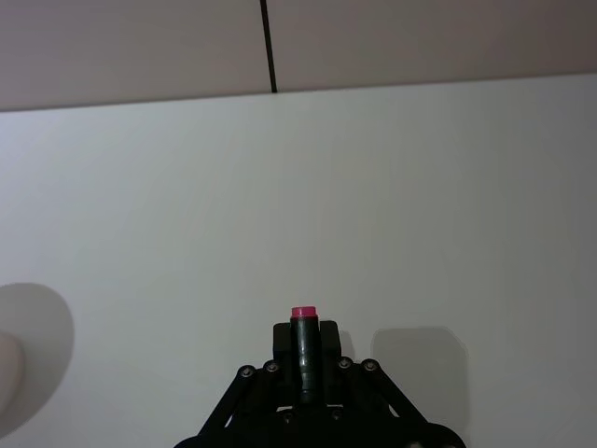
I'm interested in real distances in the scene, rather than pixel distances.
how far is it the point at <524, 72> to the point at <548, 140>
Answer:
6.7 centimeters
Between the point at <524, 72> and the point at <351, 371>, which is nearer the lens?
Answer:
the point at <351, 371>
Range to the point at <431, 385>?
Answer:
21.5 centimeters
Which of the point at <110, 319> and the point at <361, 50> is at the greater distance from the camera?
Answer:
the point at <361, 50>
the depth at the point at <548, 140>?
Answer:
29.4 centimeters
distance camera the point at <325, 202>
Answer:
27.4 centimeters
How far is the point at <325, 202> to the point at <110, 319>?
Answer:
16.7 centimeters
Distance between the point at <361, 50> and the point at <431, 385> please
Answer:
24.6 centimeters
